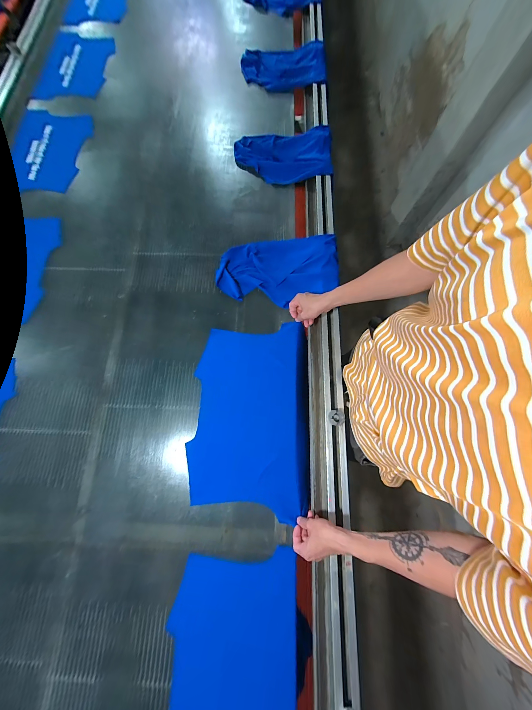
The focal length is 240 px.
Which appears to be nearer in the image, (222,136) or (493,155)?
(222,136)

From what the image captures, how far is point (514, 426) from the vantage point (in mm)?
188

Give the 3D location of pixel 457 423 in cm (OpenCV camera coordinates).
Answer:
(20.2, 7.3, 25.1)

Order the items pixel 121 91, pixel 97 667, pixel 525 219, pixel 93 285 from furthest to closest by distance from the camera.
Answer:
1. pixel 121 91
2. pixel 93 285
3. pixel 97 667
4. pixel 525 219

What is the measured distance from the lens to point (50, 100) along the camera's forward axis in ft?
3.157

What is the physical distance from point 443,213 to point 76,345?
5.841 ft

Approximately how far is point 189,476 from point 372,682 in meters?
1.861

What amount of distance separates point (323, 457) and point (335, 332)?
338 mm

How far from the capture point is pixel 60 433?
0.648m

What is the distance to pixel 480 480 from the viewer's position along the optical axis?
0.742 feet

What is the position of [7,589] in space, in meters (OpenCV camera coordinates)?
(-0.614, 0.557, 0.566)

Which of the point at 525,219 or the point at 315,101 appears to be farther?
the point at 315,101

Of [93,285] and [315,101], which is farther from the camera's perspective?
[315,101]

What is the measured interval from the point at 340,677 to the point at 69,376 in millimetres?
978

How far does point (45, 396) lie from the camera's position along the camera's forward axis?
2.231ft

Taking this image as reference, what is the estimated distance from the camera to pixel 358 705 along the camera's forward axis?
487 mm

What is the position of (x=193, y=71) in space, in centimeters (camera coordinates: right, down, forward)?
(-30.0, -117.7, 99.0)

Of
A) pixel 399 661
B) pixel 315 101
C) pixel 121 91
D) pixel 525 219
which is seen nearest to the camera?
pixel 525 219

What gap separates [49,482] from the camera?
0.624 meters

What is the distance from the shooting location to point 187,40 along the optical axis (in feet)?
3.305

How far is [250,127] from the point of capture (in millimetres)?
928

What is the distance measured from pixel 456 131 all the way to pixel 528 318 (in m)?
1.468

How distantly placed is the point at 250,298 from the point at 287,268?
152 millimetres
